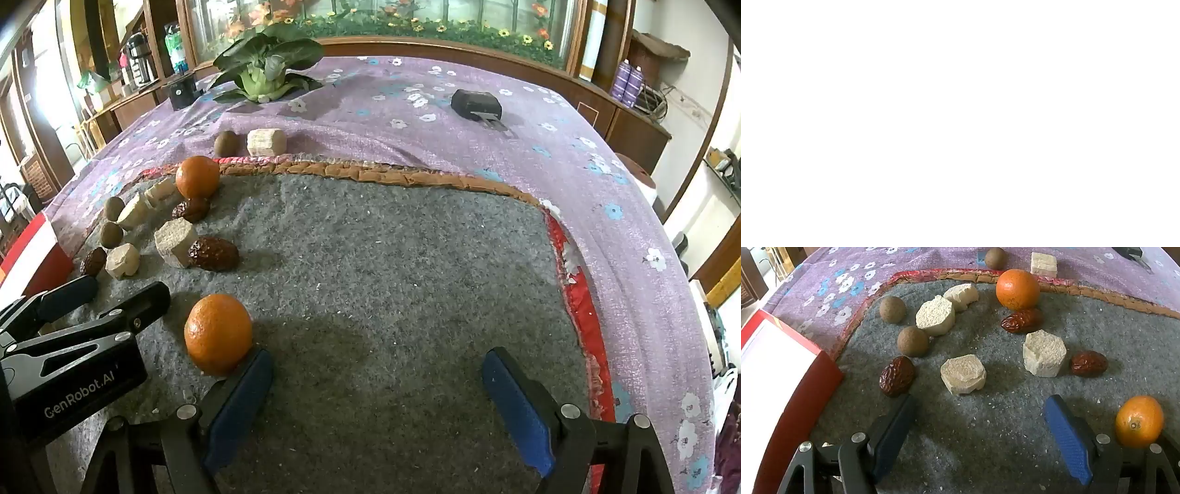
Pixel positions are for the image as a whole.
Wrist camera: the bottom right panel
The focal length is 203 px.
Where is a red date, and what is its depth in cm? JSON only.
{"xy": [1022, 321], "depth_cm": 14.8}
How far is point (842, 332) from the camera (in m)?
0.15
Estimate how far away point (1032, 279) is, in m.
0.15
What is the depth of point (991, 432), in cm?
10.9
